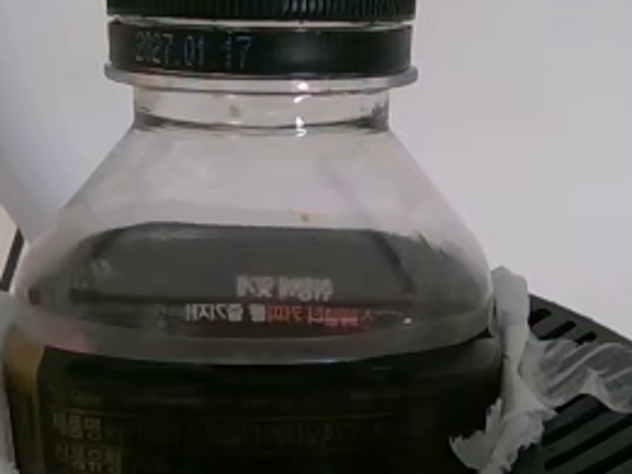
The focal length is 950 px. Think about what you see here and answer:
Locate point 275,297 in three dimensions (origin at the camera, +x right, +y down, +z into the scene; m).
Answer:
(-0.004, 0.006, 0.096)

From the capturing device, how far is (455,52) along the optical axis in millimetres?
510

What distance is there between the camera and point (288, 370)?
9.1cm

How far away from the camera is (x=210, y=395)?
9.0 centimetres

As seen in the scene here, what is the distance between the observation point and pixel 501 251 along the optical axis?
25.30 inches

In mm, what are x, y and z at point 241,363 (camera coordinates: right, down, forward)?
(-7, 12, 92)

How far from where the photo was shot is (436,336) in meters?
0.099

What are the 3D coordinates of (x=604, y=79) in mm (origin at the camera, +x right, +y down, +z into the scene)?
(154, -84, 513)

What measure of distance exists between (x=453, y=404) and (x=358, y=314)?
0.54 inches

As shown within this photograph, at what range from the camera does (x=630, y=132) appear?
1.771 ft

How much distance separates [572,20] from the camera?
0.486 m

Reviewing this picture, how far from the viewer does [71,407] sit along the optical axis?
0.093m

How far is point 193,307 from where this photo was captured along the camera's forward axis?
3.77 inches
